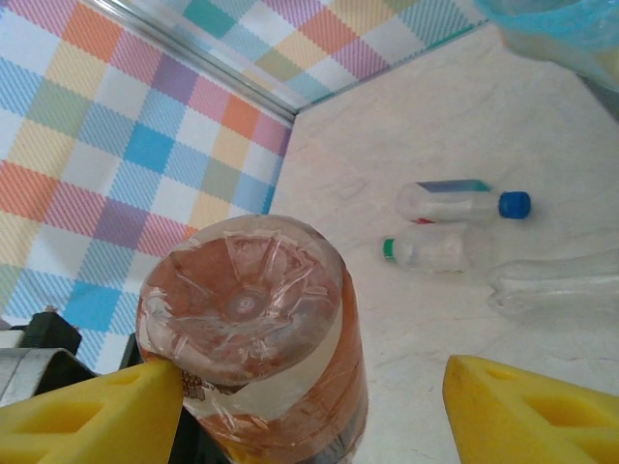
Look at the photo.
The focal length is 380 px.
[request] Tell me the distance from the camera to the point at x=130, y=171. Answer in a sentence.
[reply] The point at x=130, y=171 is at a depth of 799 millimeters.
[request] If you stretched a string from the point at x=130, y=171 straight to the point at x=489, y=29, how long would it be? Answer in a sentence.
[reply] In the real scene, the point at x=130, y=171 and the point at x=489, y=29 are separated by 711 millimeters, point to point.
[request] Looking at this photo, what's the depth of the point at x=602, y=55? Answer in a sentence.
[reply] Seen from the camera, the point at x=602, y=55 lies at a depth of 173 millimeters.
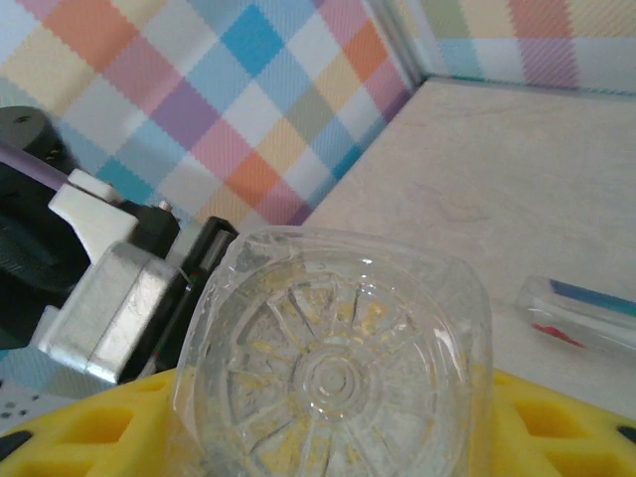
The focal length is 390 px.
[request] Tell me the distance from the camera to the point at x=64, y=236. Answer in a sentence.
[reply] The point at x=64, y=236 is at a depth of 192 millimeters.
[request] If you stretched a string from the point at x=425, y=168 straight to the point at x=106, y=138, how long would it be? Answer in a sentence.
[reply] In the real scene, the point at x=425, y=168 and the point at x=106, y=138 are separated by 533 millimeters, point to point.
[request] Looking at this photo, what's the depth of the point at x=579, y=343? Answer in a sentence.
[reply] Seen from the camera, the point at x=579, y=343 lies at a depth of 392 millimeters.
